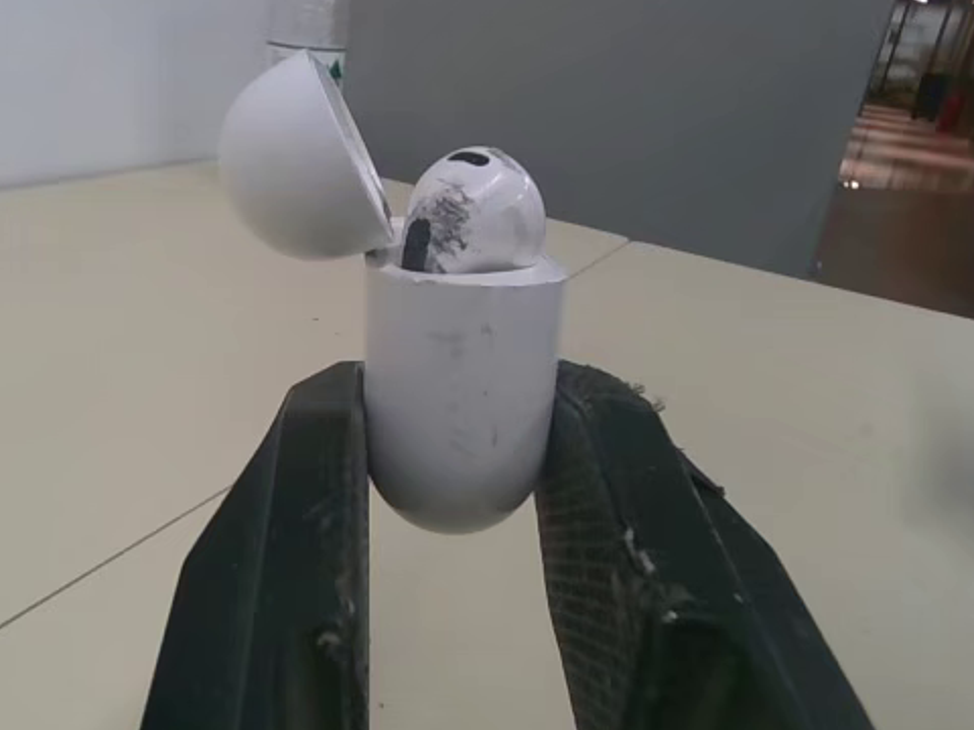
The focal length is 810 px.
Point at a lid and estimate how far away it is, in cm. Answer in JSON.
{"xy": [299, 179], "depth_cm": 7.5}
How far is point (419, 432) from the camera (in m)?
0.079
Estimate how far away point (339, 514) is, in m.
0.066
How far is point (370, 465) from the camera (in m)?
0.085
